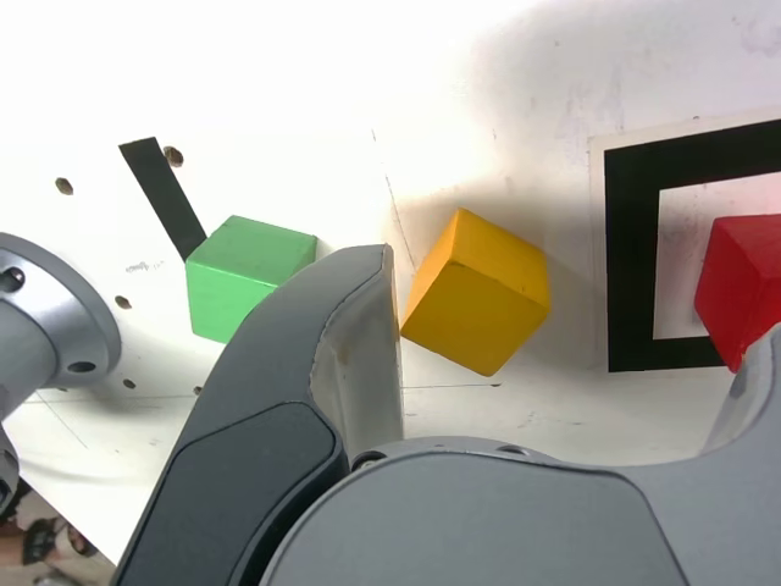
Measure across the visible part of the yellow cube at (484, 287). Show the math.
Physical size ≈ 5.5 cm
Edge pixels: (447, 358), (512, 234)
Size in pixels = √((512 - 447)² + (358 - 234)²) = 140 px
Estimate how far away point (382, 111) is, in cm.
17.3
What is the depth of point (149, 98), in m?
0.187
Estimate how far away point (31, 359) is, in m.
0.241
